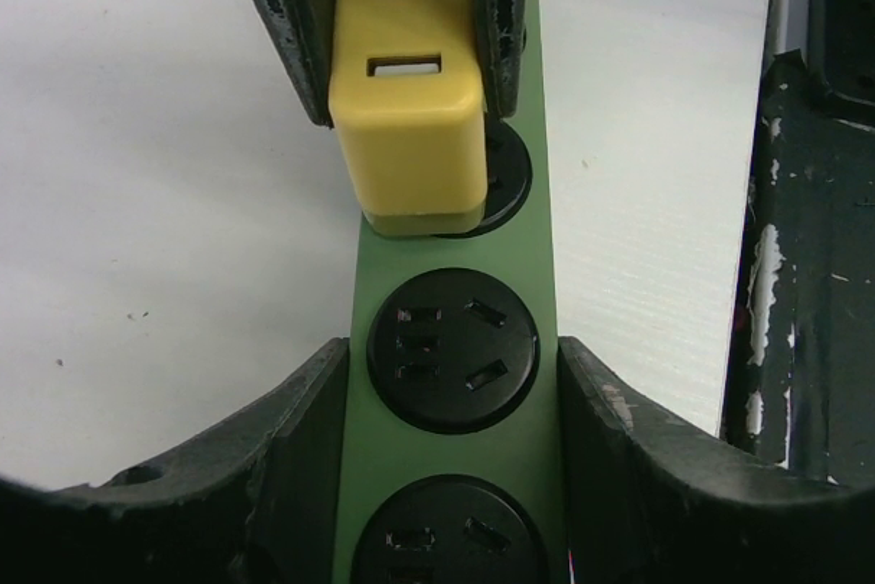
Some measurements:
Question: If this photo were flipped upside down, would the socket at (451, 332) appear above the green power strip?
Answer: no

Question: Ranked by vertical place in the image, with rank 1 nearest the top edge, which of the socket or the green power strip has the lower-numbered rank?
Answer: the socket

